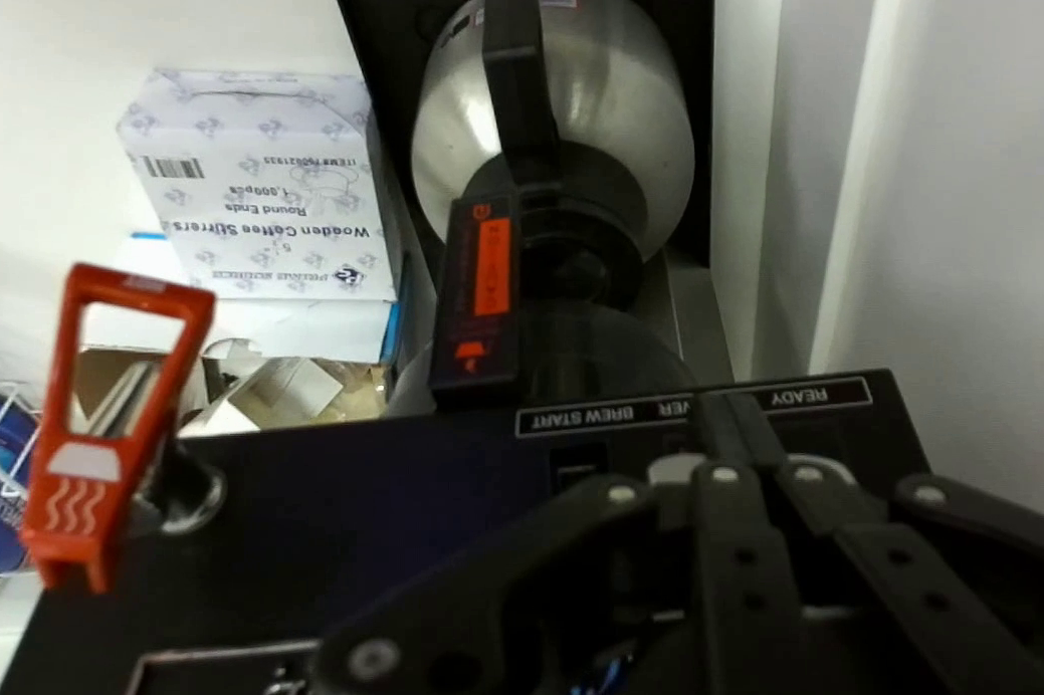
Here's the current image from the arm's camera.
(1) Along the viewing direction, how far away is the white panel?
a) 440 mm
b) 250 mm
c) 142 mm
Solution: b) 250 mm
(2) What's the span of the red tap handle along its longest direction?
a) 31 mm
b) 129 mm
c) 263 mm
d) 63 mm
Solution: d) 63 mm
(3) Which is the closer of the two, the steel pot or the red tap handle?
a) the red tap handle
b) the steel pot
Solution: a) the red tap handle
